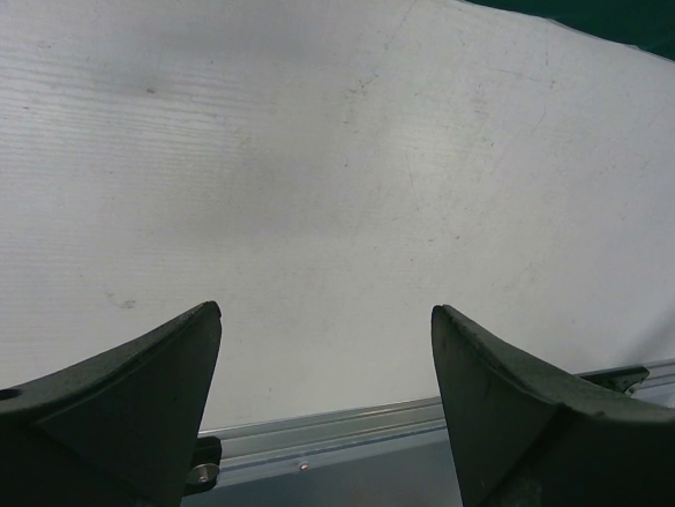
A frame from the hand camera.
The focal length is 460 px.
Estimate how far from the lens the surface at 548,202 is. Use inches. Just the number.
14.1
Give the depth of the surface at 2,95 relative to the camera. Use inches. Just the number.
7.6
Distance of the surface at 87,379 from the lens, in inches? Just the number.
3.3
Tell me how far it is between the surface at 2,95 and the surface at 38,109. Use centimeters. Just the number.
1.3
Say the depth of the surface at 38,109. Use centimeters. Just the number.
20.1
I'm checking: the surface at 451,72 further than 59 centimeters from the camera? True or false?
false
